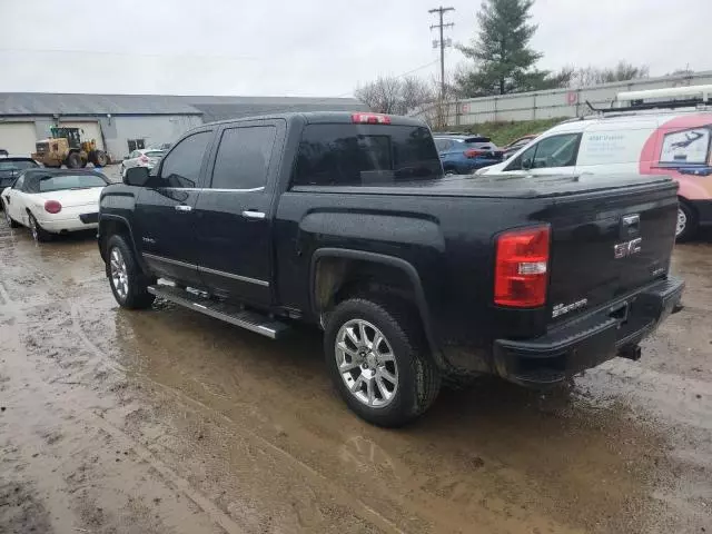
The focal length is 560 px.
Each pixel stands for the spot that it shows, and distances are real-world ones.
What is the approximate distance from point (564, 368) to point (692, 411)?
1.52 metres

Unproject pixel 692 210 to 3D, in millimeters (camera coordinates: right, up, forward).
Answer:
(5122, 855, 8477)

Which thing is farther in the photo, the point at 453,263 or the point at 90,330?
the point at 90,330

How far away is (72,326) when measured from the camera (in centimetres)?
606

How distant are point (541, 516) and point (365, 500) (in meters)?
0.87

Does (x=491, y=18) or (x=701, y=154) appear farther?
(x=491, y=18)

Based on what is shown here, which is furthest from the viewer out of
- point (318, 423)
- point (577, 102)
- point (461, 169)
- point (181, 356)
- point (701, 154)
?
point (577, 102)

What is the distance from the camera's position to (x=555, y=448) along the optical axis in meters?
3.31

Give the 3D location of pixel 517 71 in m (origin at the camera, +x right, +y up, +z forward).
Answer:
(12.29, 14.82, 42.28)

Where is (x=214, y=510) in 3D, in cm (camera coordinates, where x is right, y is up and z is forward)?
(-73, -125, 286)

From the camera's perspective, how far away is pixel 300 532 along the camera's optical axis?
2.68 meters

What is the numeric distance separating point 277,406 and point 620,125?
7198mm

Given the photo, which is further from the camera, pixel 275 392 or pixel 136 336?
pixel 136 336

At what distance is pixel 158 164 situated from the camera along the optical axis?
5.51 meters

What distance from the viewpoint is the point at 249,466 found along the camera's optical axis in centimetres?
322

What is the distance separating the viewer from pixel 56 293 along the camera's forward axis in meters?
7.55

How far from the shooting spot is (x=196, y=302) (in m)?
5.04

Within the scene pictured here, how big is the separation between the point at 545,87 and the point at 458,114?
8174mm

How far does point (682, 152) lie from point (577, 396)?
19.1ft

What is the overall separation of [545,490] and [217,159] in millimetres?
3492

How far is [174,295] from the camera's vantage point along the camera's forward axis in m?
5.36

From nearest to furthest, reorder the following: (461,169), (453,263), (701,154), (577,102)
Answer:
(453,263)
(701,154)
(461,169)
(577,102)

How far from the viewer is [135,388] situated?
437 cm
